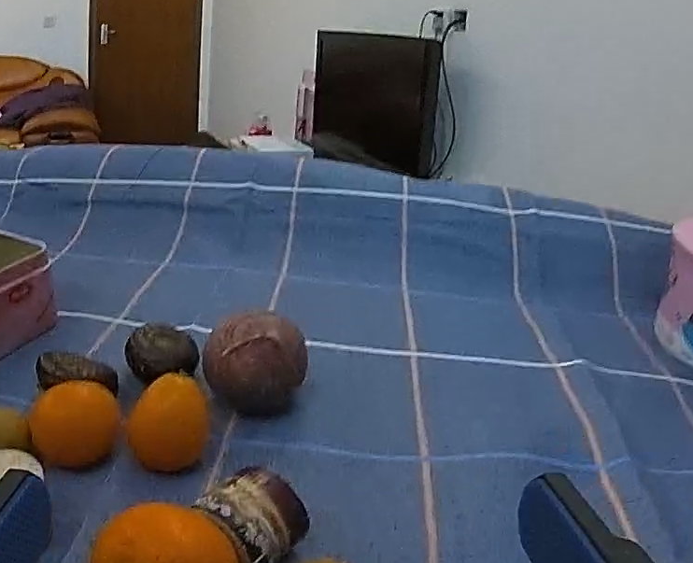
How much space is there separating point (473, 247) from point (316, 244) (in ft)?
0.407

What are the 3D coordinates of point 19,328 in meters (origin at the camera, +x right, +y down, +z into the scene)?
(-0.184, 0.025, 0.286)

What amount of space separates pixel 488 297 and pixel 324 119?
6.248 ft

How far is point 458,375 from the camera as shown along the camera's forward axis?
0.317m

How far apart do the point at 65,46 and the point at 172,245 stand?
13.459 ft

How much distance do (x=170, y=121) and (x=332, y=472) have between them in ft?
14.673

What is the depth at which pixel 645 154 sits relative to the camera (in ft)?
3.766

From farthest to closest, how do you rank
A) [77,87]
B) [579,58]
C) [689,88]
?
[77,87]
[579,58]
[689,88]

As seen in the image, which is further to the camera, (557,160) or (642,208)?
(557,160)

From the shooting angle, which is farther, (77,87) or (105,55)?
(105,55)

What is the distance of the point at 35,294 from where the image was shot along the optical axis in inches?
11.58

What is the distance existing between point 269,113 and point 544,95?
209.3cm

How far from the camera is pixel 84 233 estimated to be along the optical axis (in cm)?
44.1

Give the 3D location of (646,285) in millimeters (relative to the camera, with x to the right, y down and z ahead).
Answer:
(254, 0, 437)

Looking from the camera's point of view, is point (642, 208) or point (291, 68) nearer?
point (642, 208)

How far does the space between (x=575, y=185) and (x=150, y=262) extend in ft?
3.973

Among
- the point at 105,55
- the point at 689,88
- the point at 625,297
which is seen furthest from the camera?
the point at 105,55

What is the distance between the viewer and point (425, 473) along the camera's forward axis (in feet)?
0.782

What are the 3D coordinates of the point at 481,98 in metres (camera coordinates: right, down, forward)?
(0.413, -0.548, 1.635)

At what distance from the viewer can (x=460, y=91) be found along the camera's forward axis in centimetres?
170.9

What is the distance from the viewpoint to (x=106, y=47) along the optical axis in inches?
149.62

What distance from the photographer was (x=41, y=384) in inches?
9.28

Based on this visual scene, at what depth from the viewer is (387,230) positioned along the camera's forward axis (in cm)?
45.1
